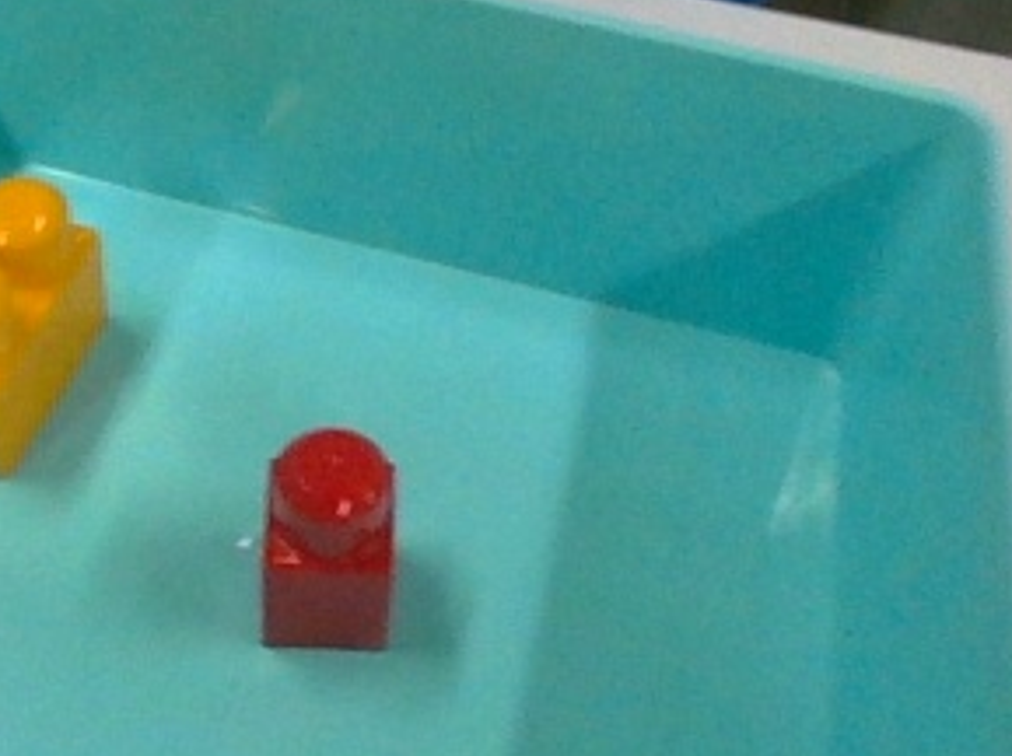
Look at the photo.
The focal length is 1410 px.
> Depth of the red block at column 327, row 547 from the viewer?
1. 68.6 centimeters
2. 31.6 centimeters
2
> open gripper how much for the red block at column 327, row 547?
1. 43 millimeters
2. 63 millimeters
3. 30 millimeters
3
